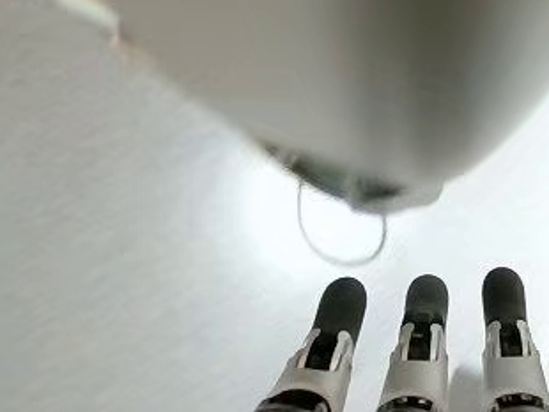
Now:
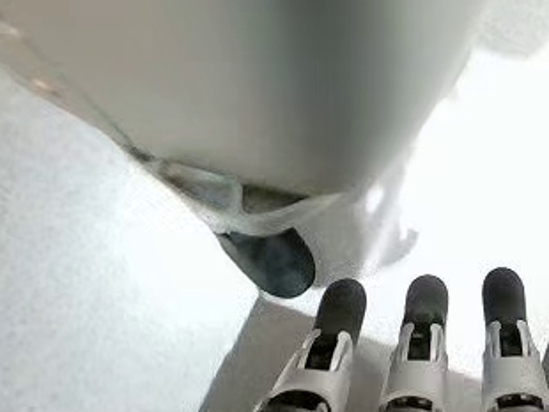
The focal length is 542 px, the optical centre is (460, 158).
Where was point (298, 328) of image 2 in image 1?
hidden
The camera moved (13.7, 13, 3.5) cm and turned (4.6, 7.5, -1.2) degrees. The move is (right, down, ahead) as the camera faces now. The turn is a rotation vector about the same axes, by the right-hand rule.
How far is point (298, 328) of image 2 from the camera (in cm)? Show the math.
Match in image 1: hidden, so can't triangulate
Depth ≈ 57.4 cm
